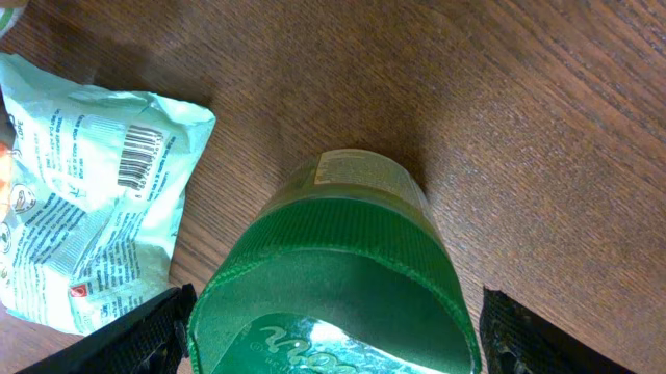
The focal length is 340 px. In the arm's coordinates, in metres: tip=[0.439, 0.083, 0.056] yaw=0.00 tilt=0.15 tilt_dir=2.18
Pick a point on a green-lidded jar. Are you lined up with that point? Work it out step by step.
Green-lidded jar: at (331, 297)
Where the gripper would land: (329, 309)
Offset right in the picture: about 0.002 m
Offset up in the picture: about 0.018 m
Picture right, in the arm's axes = (cos(yaw), sin(yaw)) = (cos(0.00), sin(0.00)) = (1.000, 0.000)
Picture up, in the arm's axes = (-sin(yaw), cos(yaw)) = (0.000, 1.000)
Move = offset right * picture right + offset up * picture up = 0.002 * (1.000, 0.000) + 0.018 * (0.000, 1.000) = (0.002, 0.018) m
Target = tip + move = (0.439, 0.083) + (0.002, 0.018) = (0.441, 0.101) m
Length of the move = sqrt(0.002^2 + 0.018^2) = 0.018 m
Lined up (within 0.02 m)? 0.018 < 0.02, so yes
